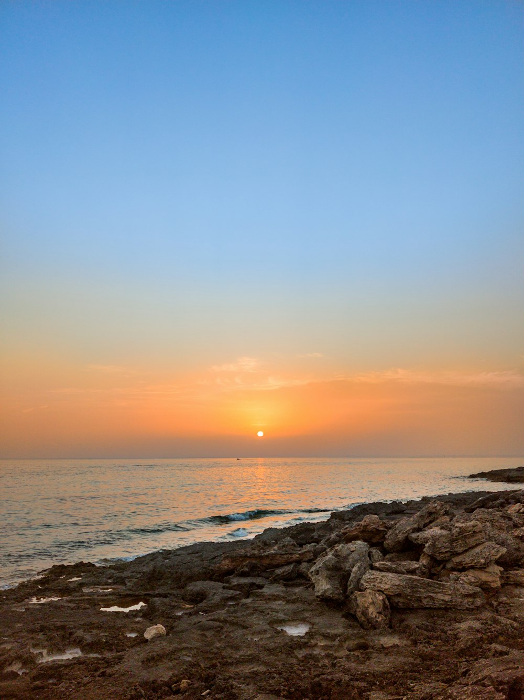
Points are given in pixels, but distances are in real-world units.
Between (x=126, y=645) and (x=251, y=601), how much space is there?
136 inches

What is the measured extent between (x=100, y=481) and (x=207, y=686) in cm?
7060

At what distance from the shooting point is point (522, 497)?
73.6 ft

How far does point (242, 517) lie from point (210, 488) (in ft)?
90.1

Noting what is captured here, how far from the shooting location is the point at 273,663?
22.8 feet

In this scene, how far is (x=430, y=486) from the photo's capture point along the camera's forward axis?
56.9 meters

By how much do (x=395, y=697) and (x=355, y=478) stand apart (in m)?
75.3

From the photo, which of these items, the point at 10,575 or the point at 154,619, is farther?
the point at 10,575

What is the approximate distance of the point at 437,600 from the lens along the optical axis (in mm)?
8562

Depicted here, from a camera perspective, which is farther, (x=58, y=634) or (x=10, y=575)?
(x=10, y=575)

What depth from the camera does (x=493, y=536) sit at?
1117 centimetres

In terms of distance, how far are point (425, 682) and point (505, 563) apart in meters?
5.98

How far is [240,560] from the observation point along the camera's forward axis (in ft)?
45.0

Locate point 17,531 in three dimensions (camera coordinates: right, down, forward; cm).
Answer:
(-1400, 1036, 2431)

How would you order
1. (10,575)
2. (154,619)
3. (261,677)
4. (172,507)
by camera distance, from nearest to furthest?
(261,677) → (154,619) → (10,575) → (172,507)

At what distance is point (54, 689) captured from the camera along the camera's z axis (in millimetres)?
6477

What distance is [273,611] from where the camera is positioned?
9562 millimetres

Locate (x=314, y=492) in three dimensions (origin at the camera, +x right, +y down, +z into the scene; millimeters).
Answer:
(6457, 17651, 52688)

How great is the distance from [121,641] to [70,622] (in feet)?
6.35

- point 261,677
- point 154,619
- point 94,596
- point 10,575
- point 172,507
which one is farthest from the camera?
point 172,507

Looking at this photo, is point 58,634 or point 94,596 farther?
point 94,596

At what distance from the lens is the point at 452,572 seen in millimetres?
9875

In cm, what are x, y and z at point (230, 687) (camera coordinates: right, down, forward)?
(-46, 494, 624)
